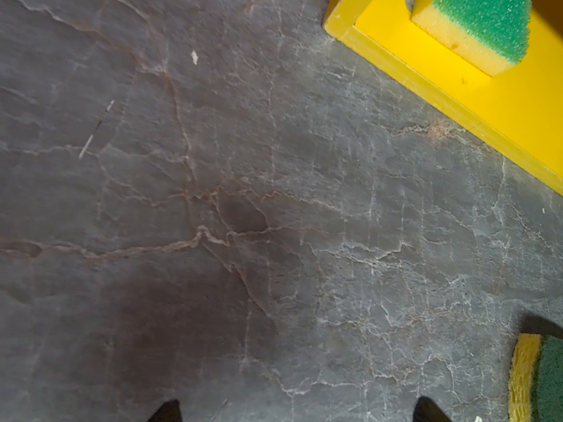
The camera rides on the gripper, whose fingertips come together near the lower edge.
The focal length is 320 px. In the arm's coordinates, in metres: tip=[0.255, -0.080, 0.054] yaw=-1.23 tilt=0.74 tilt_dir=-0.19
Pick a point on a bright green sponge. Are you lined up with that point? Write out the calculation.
Bright green sponge: at (482, 3)
Going straight down, the gripper lands at: (252, 376)
Gap right in the image ≈ 0.116 m
Gap up in the image ≈ 0.178 m
Image right, in the arm's axes = (cos(yaw), sin(yaw)) = (cos(-1.23), sin(-1.23)) = (0.334, -0.942)
Image up, in the arm's axes = (-sin(yaw), cos(yaw)) = (0.942, 0.334)
Move = gap right × image right + gap up × image up = 0.116 × (0.334, -0.942) + 0.178 × (0.942, 0.334) = (0.206, -0.050) m
Goal = tip + move = (0.255, -0.080) + (0.206, -0.050) = (0.461, -0.130) m
Length of the move = √(0.206² + (-0.050)²) = 0.212 m
Lined up (within 0.02 m)? 0.212 ≥ 0.02, so no
